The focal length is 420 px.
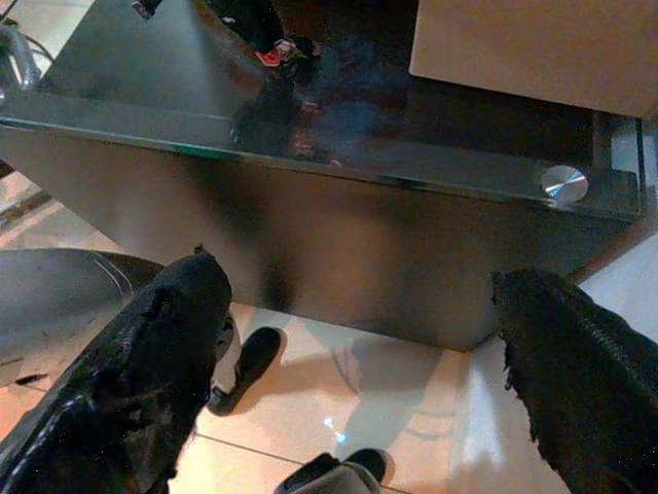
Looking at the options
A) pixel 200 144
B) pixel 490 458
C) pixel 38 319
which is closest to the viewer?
pixel 38 319

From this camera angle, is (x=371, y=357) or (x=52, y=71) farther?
(x=371, y=357)

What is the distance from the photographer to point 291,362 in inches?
28.56

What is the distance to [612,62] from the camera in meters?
0.243

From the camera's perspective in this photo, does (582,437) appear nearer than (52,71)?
Yes

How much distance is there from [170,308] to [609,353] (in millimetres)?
75

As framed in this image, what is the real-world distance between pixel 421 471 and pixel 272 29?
2.045ft

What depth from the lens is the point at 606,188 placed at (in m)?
0.263

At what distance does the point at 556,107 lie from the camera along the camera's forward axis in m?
0.289

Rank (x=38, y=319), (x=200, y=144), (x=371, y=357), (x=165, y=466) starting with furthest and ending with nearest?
(x=371, y=357) → (x=200, y=144) → (x=38, y=319) → (x=165, y=466)

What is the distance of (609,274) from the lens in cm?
30.3

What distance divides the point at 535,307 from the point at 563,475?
31 millimetres

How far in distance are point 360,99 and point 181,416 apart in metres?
0.285

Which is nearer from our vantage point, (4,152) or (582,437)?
(582,437)

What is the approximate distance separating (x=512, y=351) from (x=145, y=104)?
1.131ft

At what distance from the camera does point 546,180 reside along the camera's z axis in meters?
0.270

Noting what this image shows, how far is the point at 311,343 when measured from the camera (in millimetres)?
735

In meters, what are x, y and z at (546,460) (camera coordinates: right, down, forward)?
(0.042, 0.042, 0.080)

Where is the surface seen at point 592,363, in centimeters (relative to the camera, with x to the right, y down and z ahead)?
(4.3, 2.0, 6.8)

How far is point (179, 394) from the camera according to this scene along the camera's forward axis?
73 mm

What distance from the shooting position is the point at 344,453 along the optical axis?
654mm

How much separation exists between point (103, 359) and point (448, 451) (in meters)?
0.678

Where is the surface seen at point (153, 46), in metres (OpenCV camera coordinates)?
(-0.157, -0.175, 0.371)
